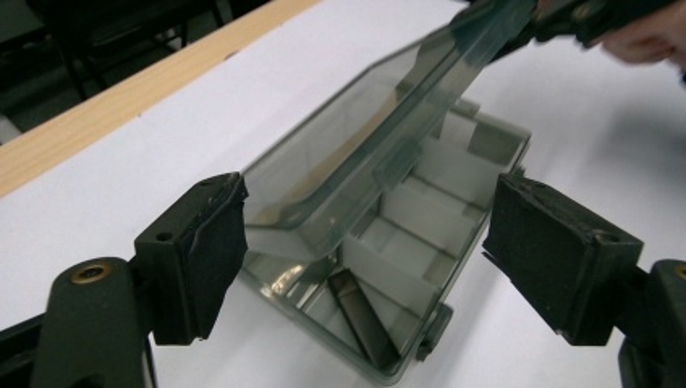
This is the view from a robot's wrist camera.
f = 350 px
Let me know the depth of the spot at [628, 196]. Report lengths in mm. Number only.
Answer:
268
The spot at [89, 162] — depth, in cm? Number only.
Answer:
29.3
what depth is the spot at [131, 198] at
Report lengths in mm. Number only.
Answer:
269
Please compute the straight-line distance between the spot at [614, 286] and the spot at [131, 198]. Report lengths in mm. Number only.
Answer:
295
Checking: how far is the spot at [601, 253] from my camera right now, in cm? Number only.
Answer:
6.8
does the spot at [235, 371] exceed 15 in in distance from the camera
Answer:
no
